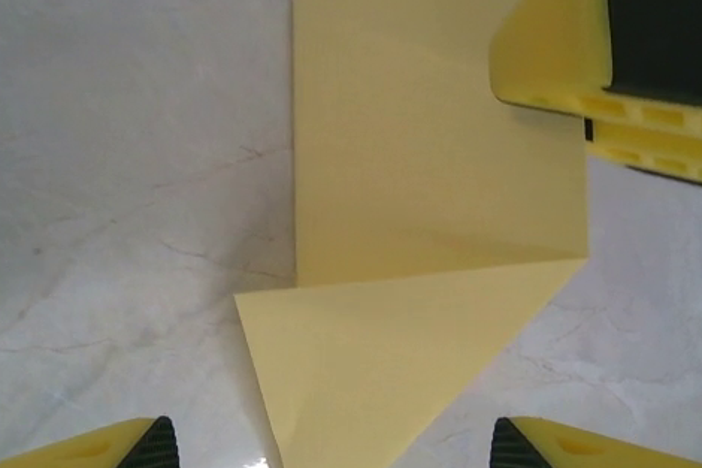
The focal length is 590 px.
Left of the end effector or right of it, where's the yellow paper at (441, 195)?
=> Right.
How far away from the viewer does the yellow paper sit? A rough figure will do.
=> ~163 mm.
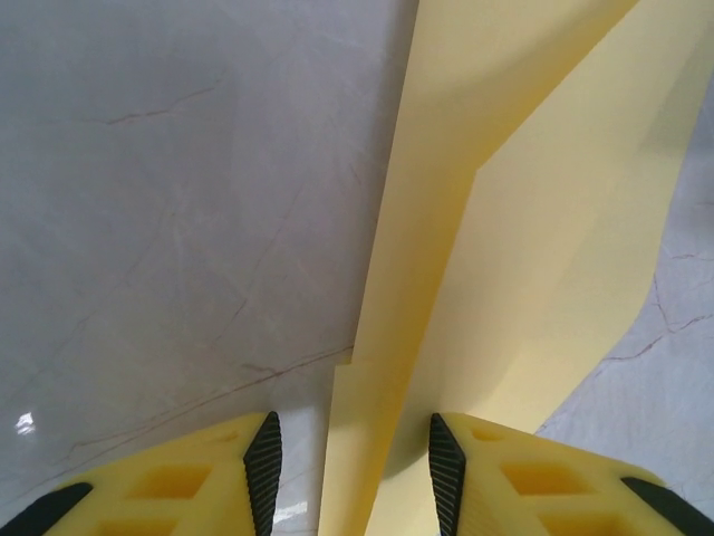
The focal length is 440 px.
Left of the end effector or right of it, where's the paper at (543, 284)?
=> Right.
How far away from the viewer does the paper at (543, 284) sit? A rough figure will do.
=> ~116 mm.
